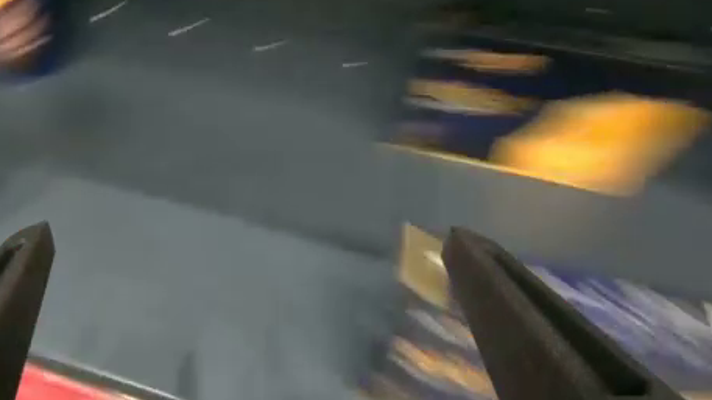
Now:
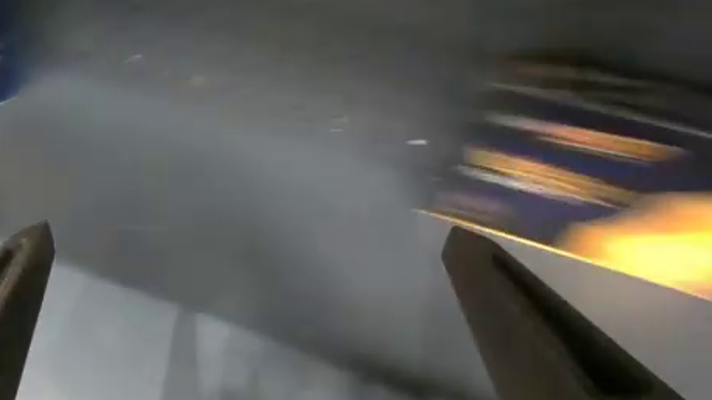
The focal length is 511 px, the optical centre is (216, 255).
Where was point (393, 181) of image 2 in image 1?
[360, 117]
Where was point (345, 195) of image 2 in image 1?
[322, 128]
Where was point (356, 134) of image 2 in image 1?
[329, 85]
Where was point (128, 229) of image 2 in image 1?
[155, 157]
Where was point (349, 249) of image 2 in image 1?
[327, 164]
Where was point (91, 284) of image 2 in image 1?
[129, 194]
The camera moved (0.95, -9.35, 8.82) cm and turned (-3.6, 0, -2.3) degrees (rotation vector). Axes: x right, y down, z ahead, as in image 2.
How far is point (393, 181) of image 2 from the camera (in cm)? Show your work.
In image 1: (360, 117)
Lens distortion: small
Without the rotation = (360, 117) rotated by (3.6, 0, 2.3) degrees = (369, 88)
Parallax in y = 88 - 181 = -93 px
Pixels from centre = 88 - 255 = -167 px
Depth = (focal length * move down - pixels from centre * move ahead) / parallax = (511 * (-9.35) - (-167) * 8.82) / (-93) = (-4777.85 - (-1472.94)) / (-93) = -3304.91 / (-93) = 35.5 cm
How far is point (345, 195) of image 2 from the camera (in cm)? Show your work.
In image 1: (322, 128)
Lens distortion: small
Without the rotation = (322, 128) rotated by (3.6, 0, 2.3) degrees = (330, 98)
Parallax in y = 98 - 195 = -97 px
Pixels from centre = 98 - 255 = -157 px
Depth = (focal length * move down - pixels from centre * move ahead) / parallax = (511 * (-9.35) - (-157) * 8.82) / (-97) = (-4777.85 - (-1384.74)) / (-97) = -3393.11 / (-97) = 35.0 cm
